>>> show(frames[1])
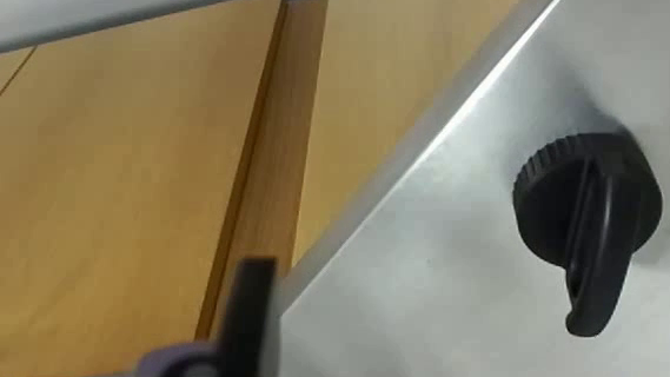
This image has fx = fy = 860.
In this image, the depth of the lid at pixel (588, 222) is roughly 39.8 centimeters.
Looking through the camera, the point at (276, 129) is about 87.0 centimeters away.
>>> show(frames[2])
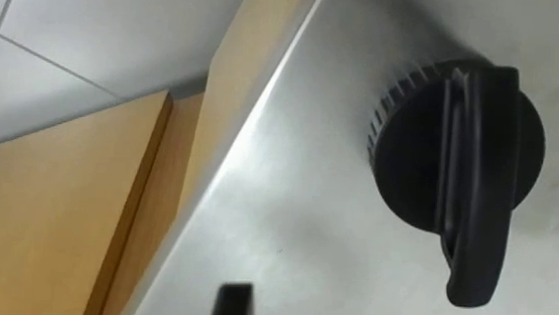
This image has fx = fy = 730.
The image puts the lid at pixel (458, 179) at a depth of 26.1 centimeters.
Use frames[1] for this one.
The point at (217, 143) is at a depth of 84.8 centimeters.
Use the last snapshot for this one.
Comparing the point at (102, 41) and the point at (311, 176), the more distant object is the point at (102, 41).
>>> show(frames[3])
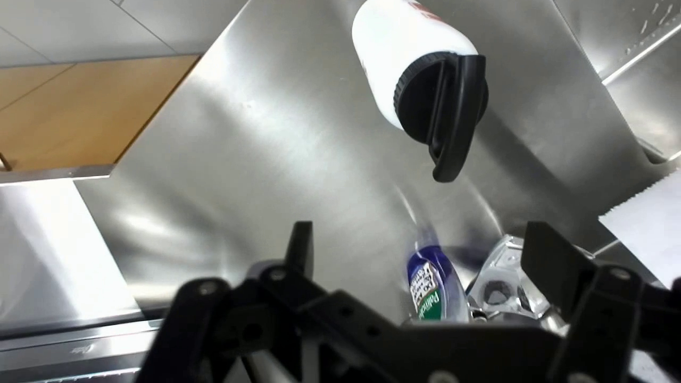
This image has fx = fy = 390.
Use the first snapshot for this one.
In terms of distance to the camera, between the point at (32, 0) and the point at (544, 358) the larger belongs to the point at (32, 0).
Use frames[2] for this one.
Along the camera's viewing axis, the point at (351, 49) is 29.5 centimeters out.
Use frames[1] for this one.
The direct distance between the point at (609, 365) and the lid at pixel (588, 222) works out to 14.4 centimeters.
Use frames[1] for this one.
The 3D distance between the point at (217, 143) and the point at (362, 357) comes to 38.9 centimeters.
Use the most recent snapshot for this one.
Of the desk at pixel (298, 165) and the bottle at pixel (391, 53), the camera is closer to the bottle.
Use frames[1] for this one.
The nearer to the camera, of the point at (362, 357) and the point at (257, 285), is the point at (257, 285).
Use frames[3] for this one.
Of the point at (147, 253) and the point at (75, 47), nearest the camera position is the point at (147, 253).
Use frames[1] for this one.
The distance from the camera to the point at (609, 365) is 50.3 centimeters.
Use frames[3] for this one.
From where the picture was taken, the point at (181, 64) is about 113.3 centimeters away.
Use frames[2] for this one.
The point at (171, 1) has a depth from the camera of 120.2 centimeters.
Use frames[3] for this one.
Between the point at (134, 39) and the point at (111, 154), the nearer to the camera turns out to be the point at (111, 154).
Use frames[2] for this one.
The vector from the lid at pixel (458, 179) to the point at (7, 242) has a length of 58.0 centimeters.
